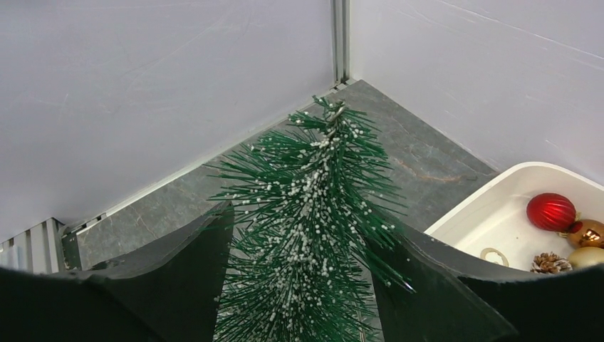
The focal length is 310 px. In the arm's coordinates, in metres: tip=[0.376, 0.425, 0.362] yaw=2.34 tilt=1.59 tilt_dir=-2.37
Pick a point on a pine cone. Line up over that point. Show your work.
Pine cone: at (550, 263)
Where the gripper would land: (298, 207)
Error right in the image ≈ 0.306 m
Error up in the image ≈ 0.087 m (measured parallel to the ground, though from here the point appears below the landing spot)
Image right, in the arm's axes = (cos(yaw), sin(yaw)) = (cos(2.34), sin(2.34)) = (-0.696, 0.718)
Image up, in the arm's axes = (-sin(yaw), cos(yaw)) = (-0.718, -0.696)
Move = error right * image right + error up * image up = 0.306 * (-0.696, 0.718) + 0.087 * (-0.718, -0.696) = (-0.275, 0.159) m
Target = tip + move = (0.376, 0.425) + (-0.275, 0.159) = (0.101, 0.584) m
Distance to move = sqrt((-0.275)^2 + 0.159^2) = 0.318 m
Lined up before moving (within 0.02 m)? 0.318 >= 0.02, so no
